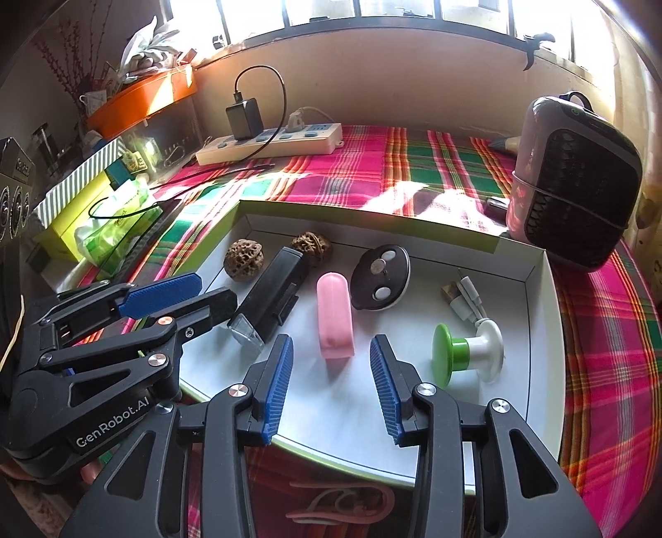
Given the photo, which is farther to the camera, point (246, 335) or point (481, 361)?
point (246, 335)

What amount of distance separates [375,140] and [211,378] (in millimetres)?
369

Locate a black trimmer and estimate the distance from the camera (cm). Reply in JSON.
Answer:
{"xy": [273, 300], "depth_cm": 14.4}

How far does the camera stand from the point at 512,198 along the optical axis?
0.161m

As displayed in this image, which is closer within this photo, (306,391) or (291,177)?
(306,391)

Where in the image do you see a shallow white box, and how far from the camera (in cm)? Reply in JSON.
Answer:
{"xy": [538, 331], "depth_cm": 11.5}

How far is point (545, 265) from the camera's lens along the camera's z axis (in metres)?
0.118

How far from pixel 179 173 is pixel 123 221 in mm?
187

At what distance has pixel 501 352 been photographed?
0.096 metres

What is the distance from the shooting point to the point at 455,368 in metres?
0.107

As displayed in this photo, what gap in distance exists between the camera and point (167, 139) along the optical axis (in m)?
0.397

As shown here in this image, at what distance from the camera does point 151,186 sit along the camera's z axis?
1.257 feet

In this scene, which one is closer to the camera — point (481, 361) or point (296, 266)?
point (481, 361)

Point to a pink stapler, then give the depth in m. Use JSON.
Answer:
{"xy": [335, 320], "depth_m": 0.130}

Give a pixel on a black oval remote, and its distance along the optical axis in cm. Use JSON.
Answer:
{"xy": [380, 277], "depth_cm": 14.9}

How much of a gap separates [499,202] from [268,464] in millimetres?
285

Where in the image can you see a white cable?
(466, 297)

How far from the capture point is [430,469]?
4.5 centimetres

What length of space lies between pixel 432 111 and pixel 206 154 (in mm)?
408

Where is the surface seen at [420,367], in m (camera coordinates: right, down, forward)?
(0.051, 0.050, 0.129)

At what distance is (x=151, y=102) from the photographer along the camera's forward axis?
0.295 meters

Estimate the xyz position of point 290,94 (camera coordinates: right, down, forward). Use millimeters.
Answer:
(-77, -361, 403)
